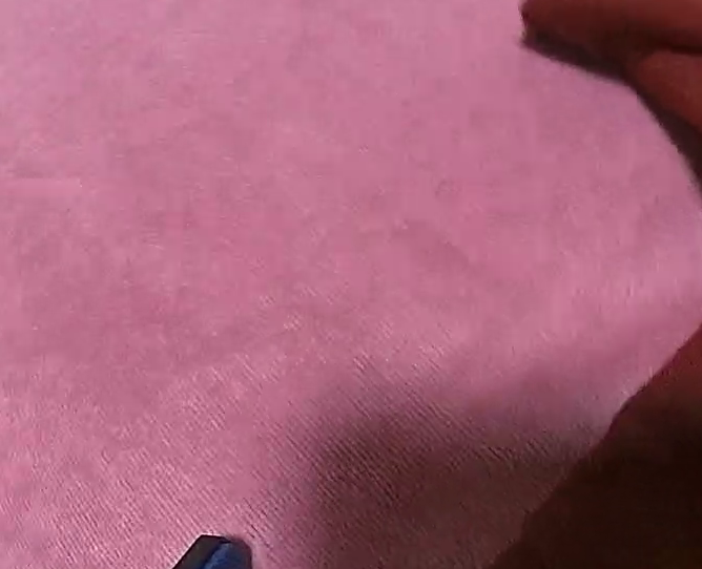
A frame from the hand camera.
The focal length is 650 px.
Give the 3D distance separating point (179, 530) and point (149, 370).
3.6 cm
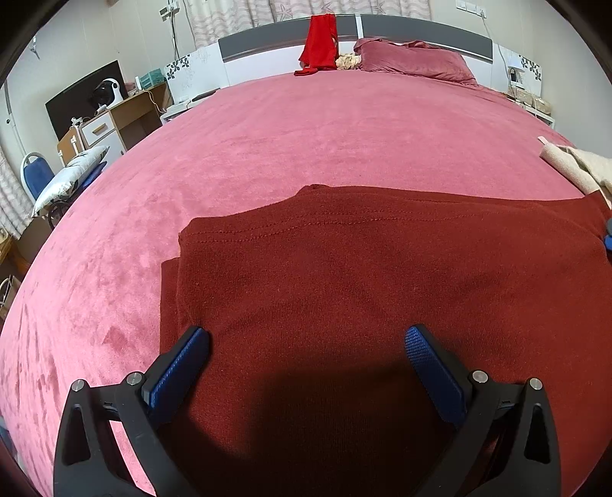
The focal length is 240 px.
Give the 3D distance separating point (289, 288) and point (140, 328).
10.3 cm
